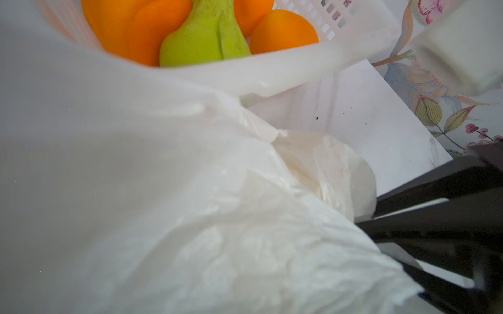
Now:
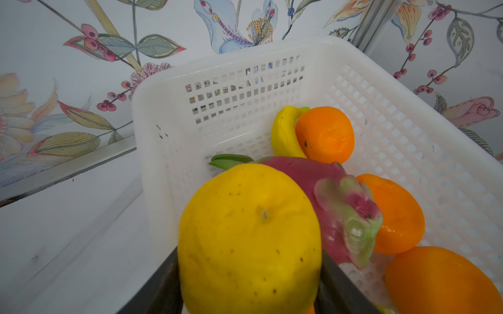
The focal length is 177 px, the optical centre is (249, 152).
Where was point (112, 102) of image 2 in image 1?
out of view
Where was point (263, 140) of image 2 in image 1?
out of view
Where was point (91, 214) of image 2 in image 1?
out of view
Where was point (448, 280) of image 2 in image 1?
[286, 18]
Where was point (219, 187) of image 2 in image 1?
moved
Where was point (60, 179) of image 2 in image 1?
out of view
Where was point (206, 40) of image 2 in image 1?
out of view
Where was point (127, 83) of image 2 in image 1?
out of view
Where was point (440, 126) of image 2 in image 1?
out of view
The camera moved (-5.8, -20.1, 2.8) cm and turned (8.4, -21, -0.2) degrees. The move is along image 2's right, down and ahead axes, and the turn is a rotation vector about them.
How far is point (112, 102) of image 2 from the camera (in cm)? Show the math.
Match in image 1: out of view, so can't triangulate
Depth by eye ≈ 24.8 cm
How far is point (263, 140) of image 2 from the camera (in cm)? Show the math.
Match in image 1: out of view, so can't triangulate
Depth by eye ≈ 27.0 cm
